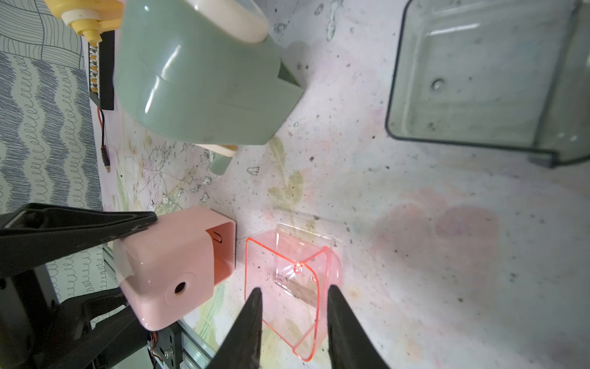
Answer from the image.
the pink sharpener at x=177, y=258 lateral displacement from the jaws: Left by 0.080 metres.
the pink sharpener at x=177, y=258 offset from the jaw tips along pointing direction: 0.041 metres.
